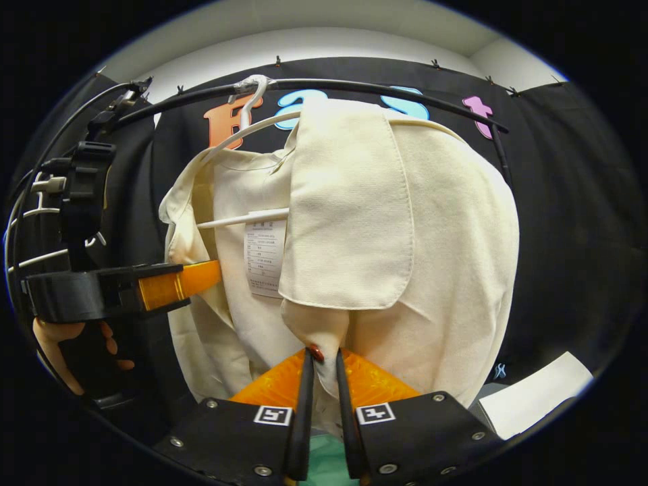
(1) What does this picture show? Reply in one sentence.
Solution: A fisheye view shows black and orange grippers around a cream-colored garment on a white hanger, in front of a black backdrop with colorful letters.
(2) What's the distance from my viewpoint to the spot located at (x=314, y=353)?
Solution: 131 millimeters.
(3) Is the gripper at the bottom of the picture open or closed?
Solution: Nearly closed, pinching fabric
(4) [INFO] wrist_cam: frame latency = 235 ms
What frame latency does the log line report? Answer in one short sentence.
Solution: The reported frame latency is 235 ms.
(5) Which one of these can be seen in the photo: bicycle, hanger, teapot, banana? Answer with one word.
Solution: Hanger
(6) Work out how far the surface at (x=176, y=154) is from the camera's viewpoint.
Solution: 785 millimeters.
